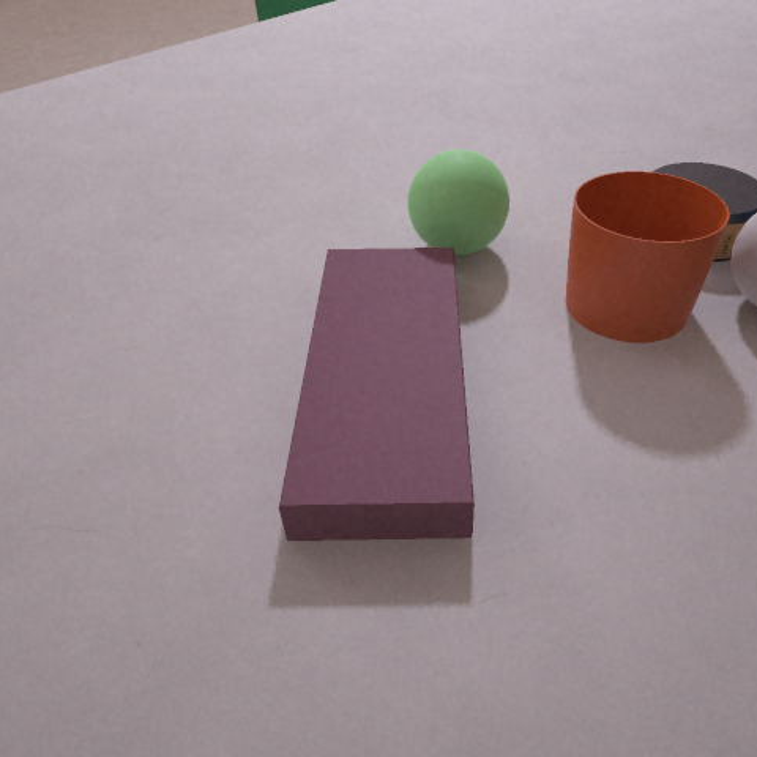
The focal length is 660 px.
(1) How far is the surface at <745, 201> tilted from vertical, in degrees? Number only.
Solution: 90
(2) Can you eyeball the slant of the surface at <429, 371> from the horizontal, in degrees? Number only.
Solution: 0
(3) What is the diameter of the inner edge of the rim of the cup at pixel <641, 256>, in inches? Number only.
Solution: 3.1
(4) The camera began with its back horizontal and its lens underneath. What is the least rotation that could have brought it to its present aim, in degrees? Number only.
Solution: 48
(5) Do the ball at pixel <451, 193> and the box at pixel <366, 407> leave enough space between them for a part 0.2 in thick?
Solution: Yes
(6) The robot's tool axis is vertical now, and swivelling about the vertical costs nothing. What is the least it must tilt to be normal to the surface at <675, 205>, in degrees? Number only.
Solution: 87
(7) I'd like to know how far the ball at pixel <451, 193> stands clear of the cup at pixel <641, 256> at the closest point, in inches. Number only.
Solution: 1.9
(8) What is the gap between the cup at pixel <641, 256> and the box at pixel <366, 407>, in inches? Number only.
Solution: 2.6
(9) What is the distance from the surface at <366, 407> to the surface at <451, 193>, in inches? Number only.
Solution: 6.4
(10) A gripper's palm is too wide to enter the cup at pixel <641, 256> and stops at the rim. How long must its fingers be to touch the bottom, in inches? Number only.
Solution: 2.4
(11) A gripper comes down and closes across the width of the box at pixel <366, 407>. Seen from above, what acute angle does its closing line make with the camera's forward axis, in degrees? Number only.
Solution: 88
